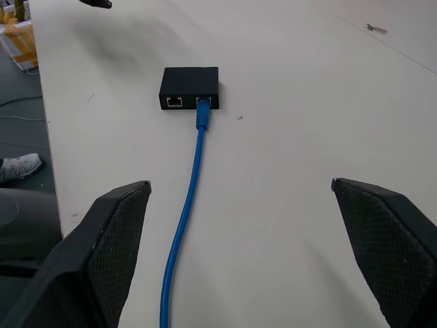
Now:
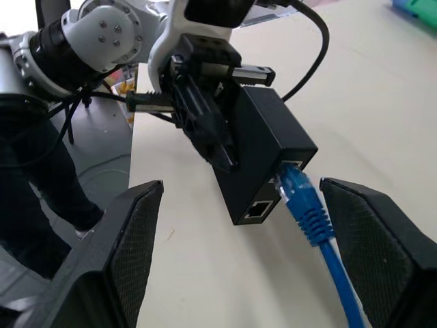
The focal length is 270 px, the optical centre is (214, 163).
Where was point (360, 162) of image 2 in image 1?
[238, 47]
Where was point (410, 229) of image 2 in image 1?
on the gripper
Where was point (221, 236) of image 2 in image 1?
[126, 99]
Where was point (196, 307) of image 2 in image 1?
[107, 144]
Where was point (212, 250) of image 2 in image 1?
[118, 108]
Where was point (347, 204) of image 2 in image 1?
on the gripper
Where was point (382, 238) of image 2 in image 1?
on the gripper
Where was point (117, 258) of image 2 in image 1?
on the gripper
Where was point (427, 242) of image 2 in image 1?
on the gripper
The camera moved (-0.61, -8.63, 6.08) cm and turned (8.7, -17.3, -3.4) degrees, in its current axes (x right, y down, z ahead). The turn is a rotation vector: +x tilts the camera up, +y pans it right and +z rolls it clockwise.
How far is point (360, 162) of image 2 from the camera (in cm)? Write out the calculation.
Same point in image 1: (238, 47)
Lens distortion: small
Corrected for the turn = (238, 47) rotated by (-8.7, 17.3, 3.4) degrees = (328, 90)
Parallax in y = 90 - 162 = -72 px
Pixels from centre = 90 - 163 = -73 px
Depth = (focal length * move down - pixels from centre * move ahead) / parallax = (270 * (-8.63) - (-73) * 6.08) / (-72) = (-2330.1 - (-443.84)) / (-72) = -1886.26 / (-72) = 26.2 cm
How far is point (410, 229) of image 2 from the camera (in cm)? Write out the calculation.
Same point in image 1: it moves with the camera, so can't triangulate
Depth by eye ≈ 6.5 cm
